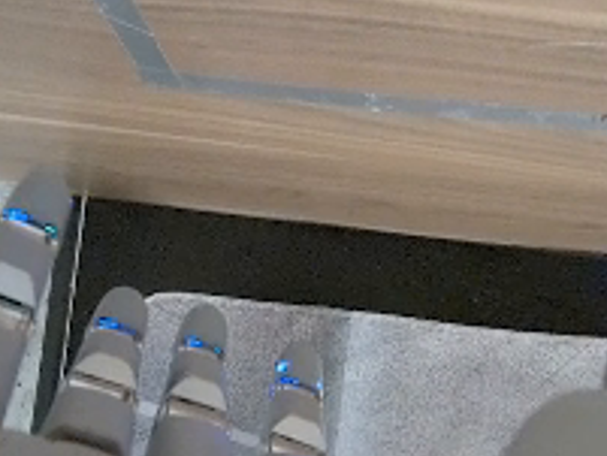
the surface at (x=134, y=13) to the surface at (x=312, y=125) dist = 12 cm
the surface at (x=424, y=13) vs the surface at (x=436, y=306) farther = The surface at (x=436, y=306)
the surface at (x=273, y=134) observed depth = 41 cm
